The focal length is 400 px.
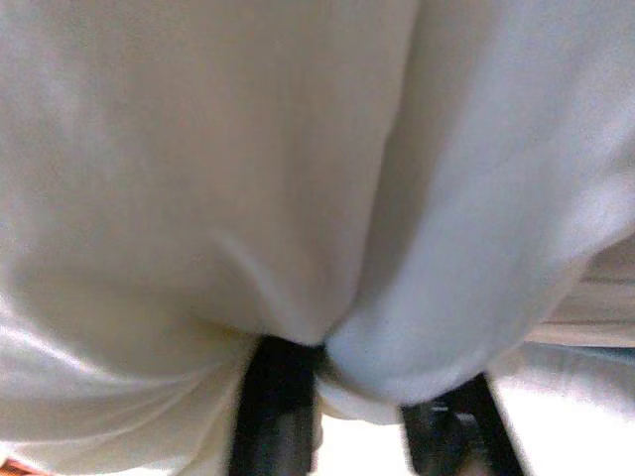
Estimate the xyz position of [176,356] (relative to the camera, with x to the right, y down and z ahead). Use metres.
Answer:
(-0.023, 0.021, 0.071)

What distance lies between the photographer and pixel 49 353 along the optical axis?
0.065m

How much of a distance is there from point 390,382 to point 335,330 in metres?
0.012

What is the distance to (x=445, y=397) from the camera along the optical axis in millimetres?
63

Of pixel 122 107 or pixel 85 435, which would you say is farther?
pixel 85 435

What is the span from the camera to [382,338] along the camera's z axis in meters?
0.065

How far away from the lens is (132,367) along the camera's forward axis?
7.1 cm

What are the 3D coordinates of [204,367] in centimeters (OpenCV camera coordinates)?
(-1.9, 2.3, 7.2)

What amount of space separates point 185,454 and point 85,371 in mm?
41

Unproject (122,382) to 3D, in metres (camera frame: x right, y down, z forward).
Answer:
(-0.035, 0.027, 0.075)

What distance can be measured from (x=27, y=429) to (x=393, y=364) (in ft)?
0.238

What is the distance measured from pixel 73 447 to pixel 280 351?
0.059m

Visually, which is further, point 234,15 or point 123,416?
point 123,416

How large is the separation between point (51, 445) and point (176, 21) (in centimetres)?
8.8

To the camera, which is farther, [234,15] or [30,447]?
[30,447]

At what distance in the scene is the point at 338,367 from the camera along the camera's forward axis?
0.240 feet

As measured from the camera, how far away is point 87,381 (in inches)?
2.88

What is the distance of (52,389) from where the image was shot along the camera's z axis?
73 millimetres

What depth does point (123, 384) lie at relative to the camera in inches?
2.99

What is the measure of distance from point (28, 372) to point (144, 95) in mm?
50

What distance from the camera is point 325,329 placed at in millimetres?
69
